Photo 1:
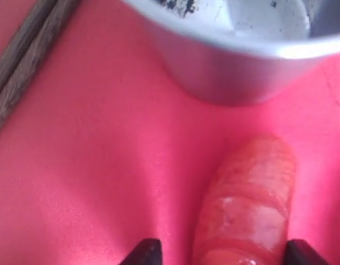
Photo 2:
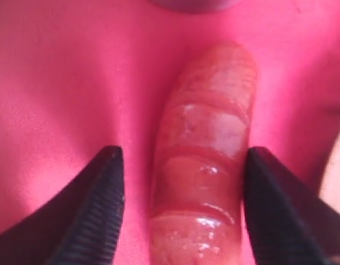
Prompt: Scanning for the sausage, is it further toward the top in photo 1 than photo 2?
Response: No

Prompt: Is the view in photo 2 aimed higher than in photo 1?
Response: No

